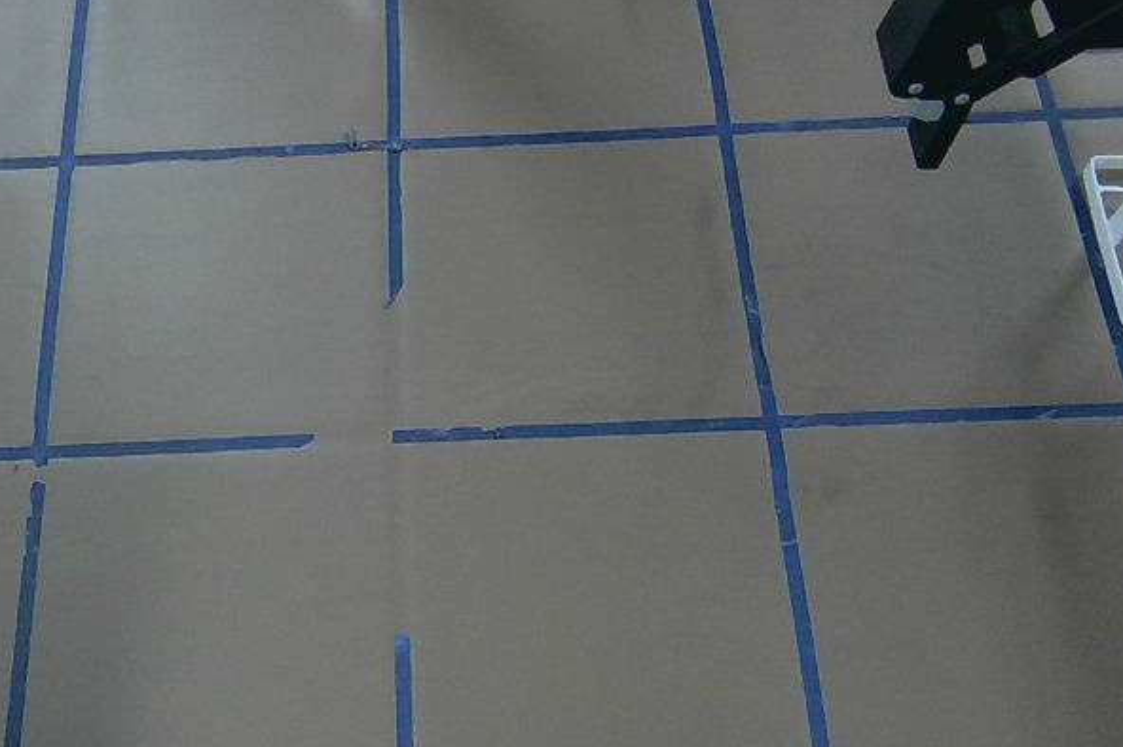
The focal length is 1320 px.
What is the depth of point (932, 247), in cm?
91.8
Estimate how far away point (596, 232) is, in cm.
94.1
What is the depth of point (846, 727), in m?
0.792
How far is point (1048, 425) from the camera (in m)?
0.861
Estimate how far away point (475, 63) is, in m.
1.006
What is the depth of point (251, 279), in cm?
94.3
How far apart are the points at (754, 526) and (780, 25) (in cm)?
40.9
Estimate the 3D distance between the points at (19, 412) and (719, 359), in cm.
47.8
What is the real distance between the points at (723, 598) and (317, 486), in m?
0.268
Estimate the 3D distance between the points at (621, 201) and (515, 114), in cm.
10.9
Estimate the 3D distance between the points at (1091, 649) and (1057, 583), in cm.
4.5
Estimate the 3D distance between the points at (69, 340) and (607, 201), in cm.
39.5
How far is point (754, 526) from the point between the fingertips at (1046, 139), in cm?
38.3
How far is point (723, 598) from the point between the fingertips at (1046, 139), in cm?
39.0
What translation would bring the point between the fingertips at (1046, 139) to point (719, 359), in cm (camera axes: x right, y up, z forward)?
-1.8, -5.3, 39.7
